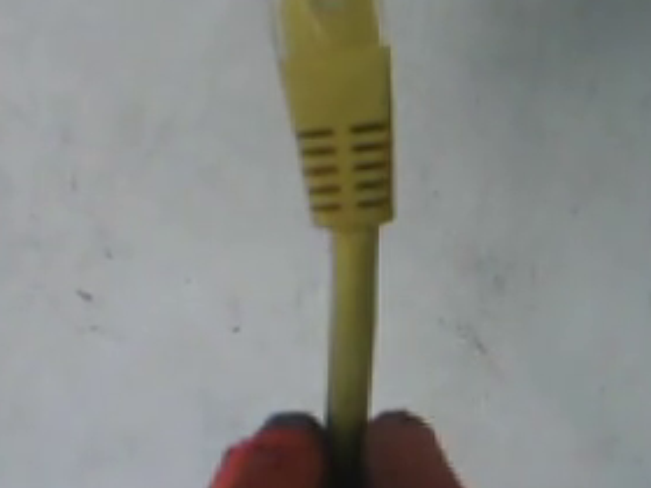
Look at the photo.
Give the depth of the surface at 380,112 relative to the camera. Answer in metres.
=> Around 0.110 metres
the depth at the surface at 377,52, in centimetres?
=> Around 10.9 centimetres
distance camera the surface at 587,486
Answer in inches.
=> Around 7.5 inches
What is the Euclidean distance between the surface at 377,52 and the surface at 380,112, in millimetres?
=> Around 6 millimetres
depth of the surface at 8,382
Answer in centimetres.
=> Around 20.1 centimetres
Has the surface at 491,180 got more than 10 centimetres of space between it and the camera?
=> Yep
